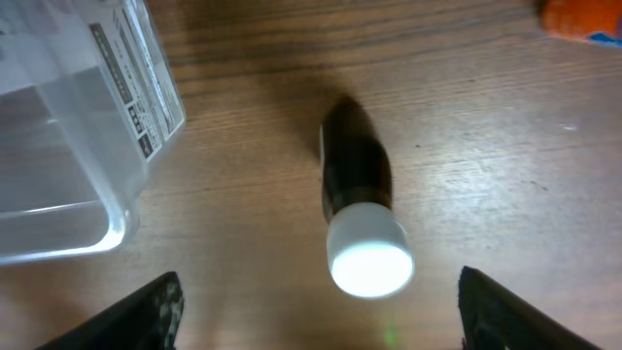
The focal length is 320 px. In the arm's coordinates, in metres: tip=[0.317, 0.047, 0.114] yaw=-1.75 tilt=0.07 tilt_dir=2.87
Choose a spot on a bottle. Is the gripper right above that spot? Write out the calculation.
Bottle: pixel (359, 210)
Going straight down, the gripper lands at: (310, 134)
Offset right in the image ≈ 0.019 m
Offset up in the image ≈ 0.008 m (measured parallel to the ground, though from here the point appears below the landing spot)
Image right, in the arm's axes = (cos(yaw), sin(yaw)) = (cos(-1.75), sin(-1.75)) = (-0.178, -0.984)
Image up, in the arm's axes = (-sin(yaw), cos(yaw)) = (0.984, -0.178)
Move = offset right × image right + offset up × image up = 0.019 × (-0.178, -0.984) + 0.008 × (0.984, -0.178) = (0.004, -0.020) m
New position = tip + move = (0.317, 0.047) + (0.004, -0.020) = (0.321, 0.027) m
Distance to move = √(0.004² + (-0.020)²) = 0.02040 m
Lined up (within 0.02 m)? 0.02040 ≥ 0.02, so no
